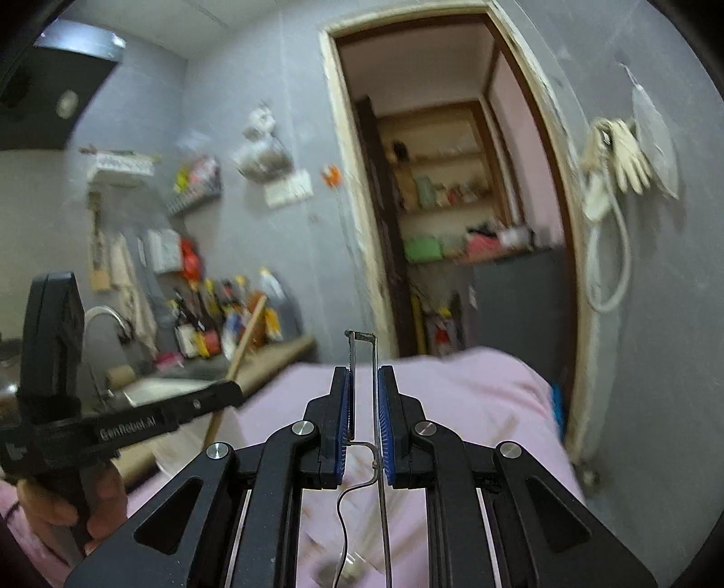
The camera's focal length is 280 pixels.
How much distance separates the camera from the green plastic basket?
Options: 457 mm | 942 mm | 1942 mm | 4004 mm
1942 mm
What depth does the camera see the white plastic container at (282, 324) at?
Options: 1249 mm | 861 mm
861 mm
